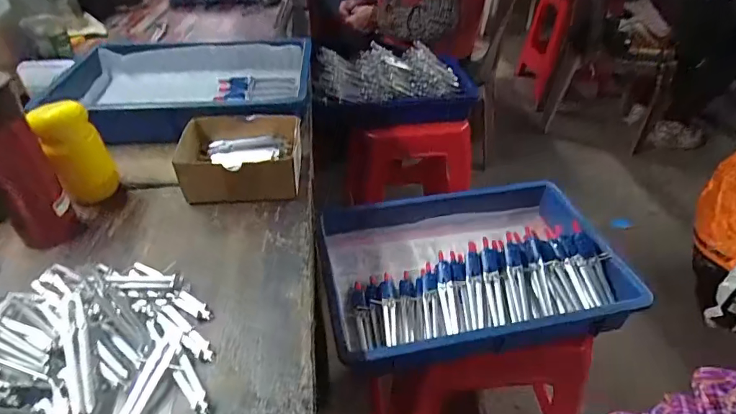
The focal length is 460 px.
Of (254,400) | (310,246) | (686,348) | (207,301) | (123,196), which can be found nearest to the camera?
(254,400)

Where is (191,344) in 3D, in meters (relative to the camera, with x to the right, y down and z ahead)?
(-0.178, 0.138, 0.461)

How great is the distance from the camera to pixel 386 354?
55.5 centimetres

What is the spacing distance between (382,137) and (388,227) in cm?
39.0

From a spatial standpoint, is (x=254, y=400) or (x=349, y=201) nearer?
(x=254, y=400)

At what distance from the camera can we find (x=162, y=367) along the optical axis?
0.43m

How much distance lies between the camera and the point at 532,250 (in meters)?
0.67

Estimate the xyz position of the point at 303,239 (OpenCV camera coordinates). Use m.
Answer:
(-0.083, 0.042, 0.584)

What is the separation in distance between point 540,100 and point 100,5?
1.67 metres

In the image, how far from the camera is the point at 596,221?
1.99 metres

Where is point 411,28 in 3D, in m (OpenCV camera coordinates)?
(0.122, -0.499, 1.277)

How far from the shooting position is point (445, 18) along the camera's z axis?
3.945 feet

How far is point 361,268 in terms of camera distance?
0.74 meters

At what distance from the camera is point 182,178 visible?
0.59m

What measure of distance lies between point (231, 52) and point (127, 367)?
2.115ft

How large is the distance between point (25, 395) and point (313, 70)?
79.5 centimetres

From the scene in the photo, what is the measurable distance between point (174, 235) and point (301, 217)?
6.40 inches

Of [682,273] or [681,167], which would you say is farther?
[681,167]

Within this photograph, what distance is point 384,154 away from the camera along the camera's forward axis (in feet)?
3.91

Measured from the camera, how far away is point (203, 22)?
126.7 centimetres

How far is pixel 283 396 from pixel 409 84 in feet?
2.69

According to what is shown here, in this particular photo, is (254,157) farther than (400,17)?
No

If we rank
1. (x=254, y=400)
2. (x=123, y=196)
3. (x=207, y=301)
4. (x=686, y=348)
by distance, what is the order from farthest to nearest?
(x=686, y=348) > (x=123, y=196) > (x=207, y=301) > (x=254, y=400)
